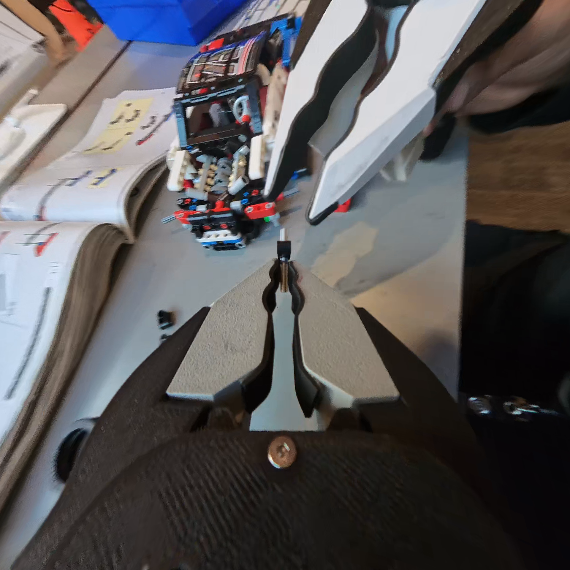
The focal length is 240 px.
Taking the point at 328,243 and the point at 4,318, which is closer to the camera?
the point at 328,243

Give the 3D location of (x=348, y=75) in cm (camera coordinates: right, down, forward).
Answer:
(3.2, -10.6, 12.1)

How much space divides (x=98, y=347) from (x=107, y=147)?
0.918 ft

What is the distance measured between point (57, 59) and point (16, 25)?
0.150 feet

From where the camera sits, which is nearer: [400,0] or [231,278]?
[400,0]

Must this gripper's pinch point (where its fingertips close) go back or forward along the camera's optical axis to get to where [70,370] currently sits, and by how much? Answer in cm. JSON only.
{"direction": "forward", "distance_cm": 4.5}

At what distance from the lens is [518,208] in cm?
83.5

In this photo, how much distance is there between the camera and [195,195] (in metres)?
0.197

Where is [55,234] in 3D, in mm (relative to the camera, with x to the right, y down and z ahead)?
(-204, -45, 213)

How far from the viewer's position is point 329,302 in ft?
0.320

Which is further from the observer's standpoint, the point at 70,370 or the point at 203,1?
the point at 203,1

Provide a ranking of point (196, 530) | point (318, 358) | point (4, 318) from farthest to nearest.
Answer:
point (4, 318), point (318, 358), point (196, 530)

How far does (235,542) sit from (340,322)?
64mm

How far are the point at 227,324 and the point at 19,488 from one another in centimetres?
23.2

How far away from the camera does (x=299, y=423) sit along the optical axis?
5.70 inches

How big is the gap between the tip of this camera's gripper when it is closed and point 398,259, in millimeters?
82

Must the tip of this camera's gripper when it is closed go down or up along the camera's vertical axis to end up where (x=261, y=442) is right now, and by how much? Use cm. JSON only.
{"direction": "down", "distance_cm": 4.9}

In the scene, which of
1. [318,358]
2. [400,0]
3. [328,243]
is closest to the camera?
[318,358]

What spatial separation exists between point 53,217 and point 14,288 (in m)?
0.091

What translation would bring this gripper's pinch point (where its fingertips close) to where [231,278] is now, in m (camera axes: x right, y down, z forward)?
(-0.044, 0.010, 0.047)

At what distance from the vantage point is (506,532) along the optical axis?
0.141ft

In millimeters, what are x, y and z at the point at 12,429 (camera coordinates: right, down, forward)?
(-191, 101, 168)

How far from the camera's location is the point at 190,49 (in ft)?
1.307

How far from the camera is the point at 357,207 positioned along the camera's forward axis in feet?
0.642

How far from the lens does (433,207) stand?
0.179m

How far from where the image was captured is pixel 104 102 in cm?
38.1

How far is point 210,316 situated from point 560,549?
0.188 m
